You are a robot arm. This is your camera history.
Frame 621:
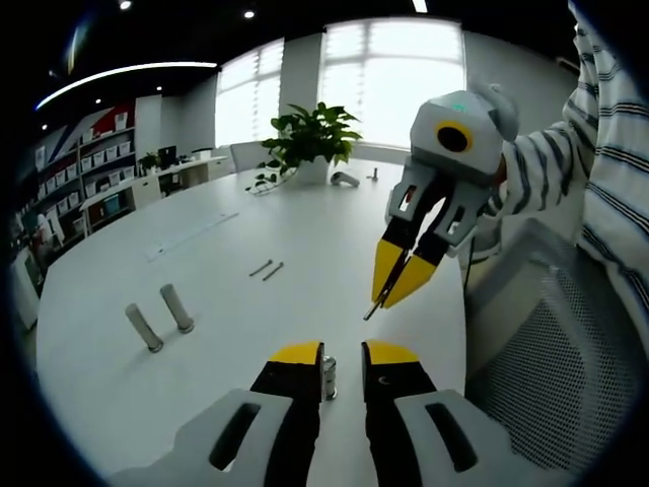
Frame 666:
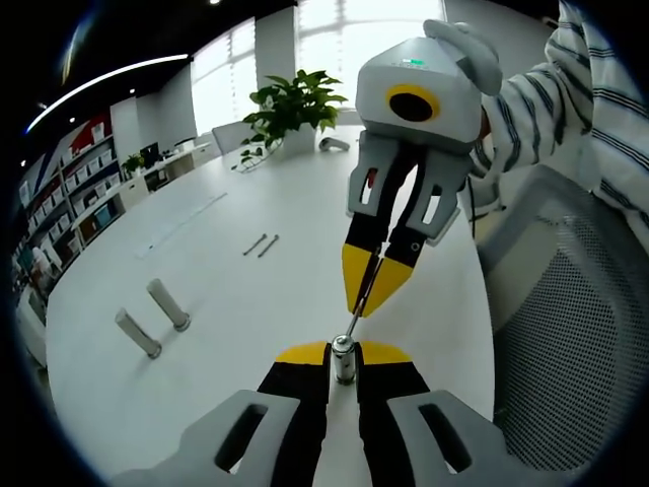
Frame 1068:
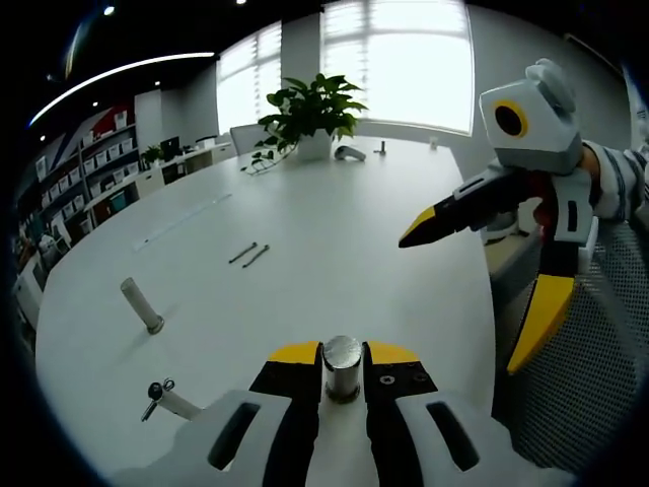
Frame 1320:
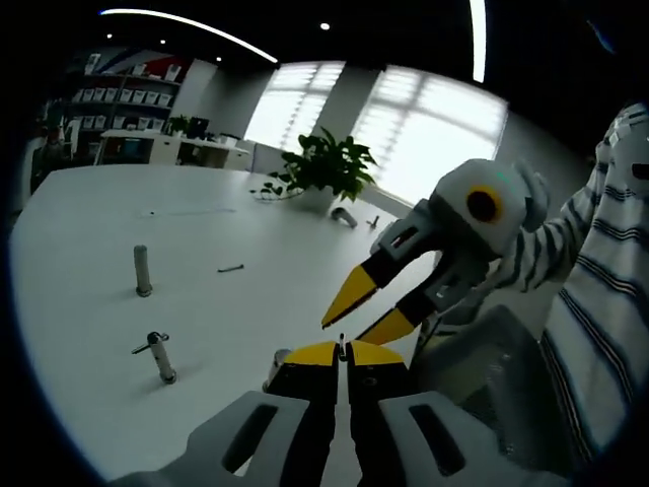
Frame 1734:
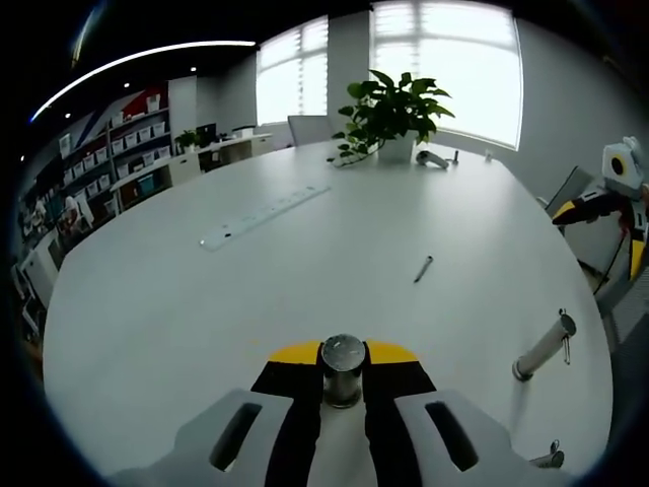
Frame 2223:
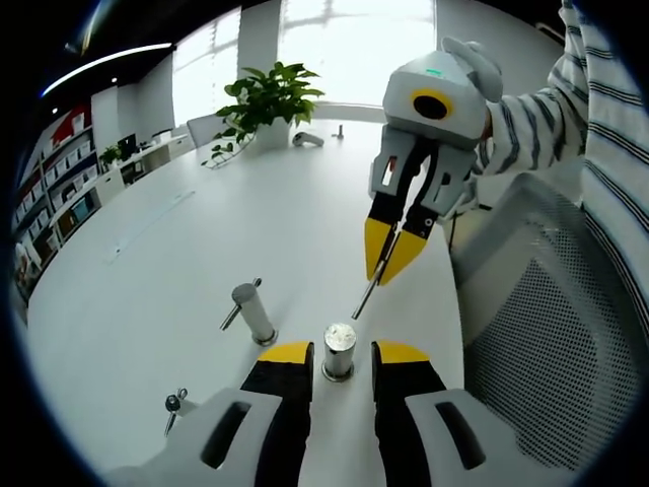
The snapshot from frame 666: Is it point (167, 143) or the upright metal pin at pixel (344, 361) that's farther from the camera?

Point (167, 143) lies farther out.

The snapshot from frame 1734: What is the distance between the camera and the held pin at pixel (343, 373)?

0.08 m, roughly.

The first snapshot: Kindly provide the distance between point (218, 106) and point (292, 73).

About 1.93 m, straight-line.

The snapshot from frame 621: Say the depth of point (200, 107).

Approximately 3.14 m.

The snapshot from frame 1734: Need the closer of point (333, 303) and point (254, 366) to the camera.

Pretty sure it's point (254, 366).

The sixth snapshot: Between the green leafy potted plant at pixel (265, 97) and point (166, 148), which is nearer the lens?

The closer one is the green leafy potted plant at pixel (265, 97).

